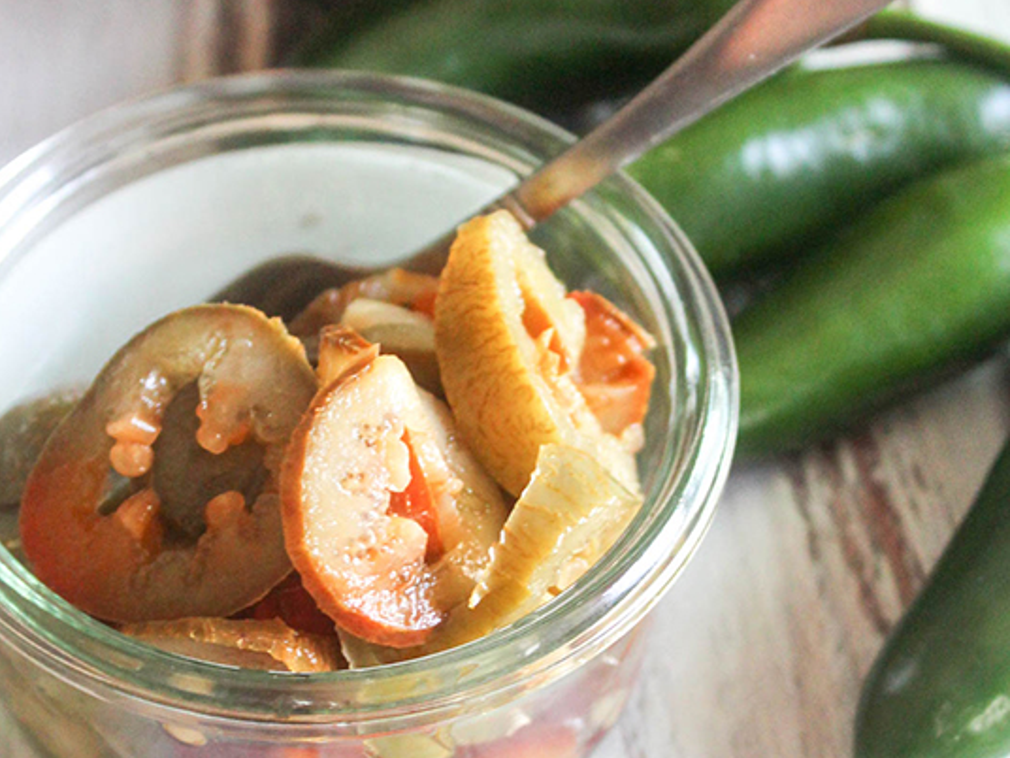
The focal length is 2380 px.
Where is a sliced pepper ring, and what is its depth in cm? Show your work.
Pixel: (123, 447)
Opposite edges: (85, 609), (262, 315)
Size in the image = √((262 - 85)² + (609 - 315)²) = 343 px
Real size ≈ 3.1 cm
Depth = focal length × real size / size in the image = 2380 × 3.1 / 343 = 21.5 cm
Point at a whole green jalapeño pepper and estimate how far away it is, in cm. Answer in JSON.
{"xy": [558, 4], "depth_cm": 27.8}
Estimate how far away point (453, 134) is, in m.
0.25
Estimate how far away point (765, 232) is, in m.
0.26
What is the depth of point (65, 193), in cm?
24.0
